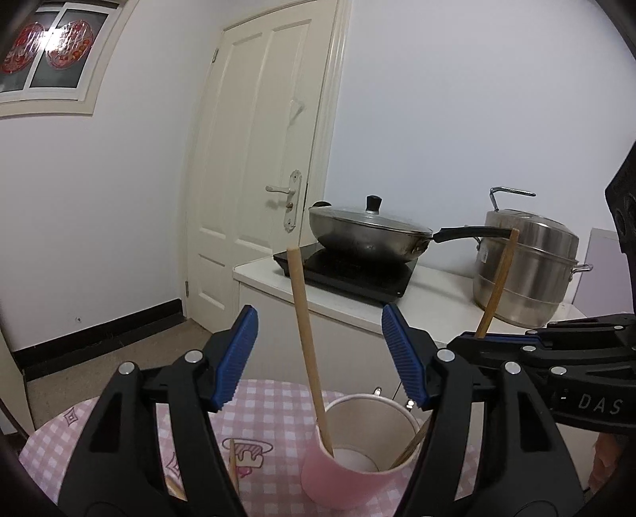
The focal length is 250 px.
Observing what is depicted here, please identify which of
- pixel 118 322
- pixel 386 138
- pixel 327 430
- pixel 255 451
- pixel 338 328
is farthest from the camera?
pixel 118 322

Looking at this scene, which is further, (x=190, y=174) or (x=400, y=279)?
(x=190, y=174)

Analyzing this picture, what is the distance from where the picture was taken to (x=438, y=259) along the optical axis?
0.782 m

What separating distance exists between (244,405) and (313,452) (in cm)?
15.7

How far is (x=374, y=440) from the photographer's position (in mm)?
173

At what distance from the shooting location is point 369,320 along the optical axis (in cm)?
39.0

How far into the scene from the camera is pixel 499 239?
0.432m

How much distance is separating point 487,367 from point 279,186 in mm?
1009

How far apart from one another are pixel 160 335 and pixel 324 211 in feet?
4.499

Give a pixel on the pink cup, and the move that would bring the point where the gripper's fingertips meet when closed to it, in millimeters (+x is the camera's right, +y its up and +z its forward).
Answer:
(360, 449), offset (42, -179, 58)

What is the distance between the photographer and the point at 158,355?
105.6 cm

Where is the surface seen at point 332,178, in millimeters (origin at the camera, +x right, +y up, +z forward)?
(45, 253, 905)

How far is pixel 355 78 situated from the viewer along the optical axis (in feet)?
2.617

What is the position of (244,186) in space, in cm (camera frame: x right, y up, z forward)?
(-35.9, 28.0, 110.7)

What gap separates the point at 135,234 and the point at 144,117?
2.224 ft

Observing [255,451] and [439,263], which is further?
[439,263]

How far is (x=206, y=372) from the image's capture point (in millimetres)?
67

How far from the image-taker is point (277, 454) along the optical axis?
18.5 cm
